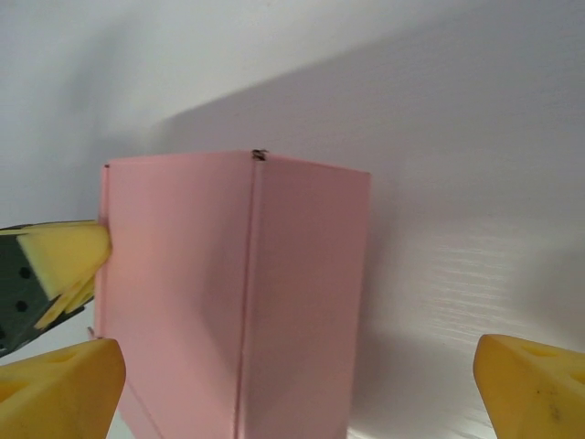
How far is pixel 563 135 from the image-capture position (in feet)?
0.317

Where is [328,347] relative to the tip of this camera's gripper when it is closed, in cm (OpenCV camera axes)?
(0.9, 0.2, 1.1)

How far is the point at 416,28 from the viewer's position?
0.402 feet

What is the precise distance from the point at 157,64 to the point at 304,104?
0.128 meters

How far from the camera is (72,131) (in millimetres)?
318

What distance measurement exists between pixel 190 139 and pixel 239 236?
0.444 ft

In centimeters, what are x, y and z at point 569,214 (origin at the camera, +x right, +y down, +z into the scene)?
(7.5, -0.1, 9.6)

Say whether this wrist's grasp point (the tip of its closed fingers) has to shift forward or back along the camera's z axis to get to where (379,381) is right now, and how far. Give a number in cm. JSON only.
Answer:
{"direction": "forward", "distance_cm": 3.8}

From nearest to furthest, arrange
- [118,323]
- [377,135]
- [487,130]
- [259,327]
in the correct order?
[259,327], [487,130], [377,135], [118,323]

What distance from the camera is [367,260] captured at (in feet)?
0.442

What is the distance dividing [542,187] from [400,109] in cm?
5.1

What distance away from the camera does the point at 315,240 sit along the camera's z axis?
9.7 cm

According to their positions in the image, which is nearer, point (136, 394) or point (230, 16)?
point (136, 394)

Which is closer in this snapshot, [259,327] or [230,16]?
[259,327]

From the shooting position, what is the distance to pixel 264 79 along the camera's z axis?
6.61 inches

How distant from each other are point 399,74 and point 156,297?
0.120 m

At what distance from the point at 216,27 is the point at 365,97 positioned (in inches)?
4.13

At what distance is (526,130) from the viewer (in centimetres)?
10.2

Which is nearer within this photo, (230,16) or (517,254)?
(517,254)

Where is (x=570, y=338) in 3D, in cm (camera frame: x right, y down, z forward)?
(7.5, 3.3, 9.6)

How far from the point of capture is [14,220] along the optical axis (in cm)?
44.2

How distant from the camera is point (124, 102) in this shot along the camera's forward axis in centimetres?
25.6

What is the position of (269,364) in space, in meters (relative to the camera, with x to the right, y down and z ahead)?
(-0.006, 0.037, 0.091)

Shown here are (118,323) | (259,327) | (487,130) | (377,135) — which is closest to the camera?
(259,327)

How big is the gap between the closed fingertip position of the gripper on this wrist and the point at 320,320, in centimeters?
1.2

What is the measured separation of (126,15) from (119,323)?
0.216 m

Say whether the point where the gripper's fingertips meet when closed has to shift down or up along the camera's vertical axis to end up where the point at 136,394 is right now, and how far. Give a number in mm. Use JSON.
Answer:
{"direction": "down", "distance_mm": 38}
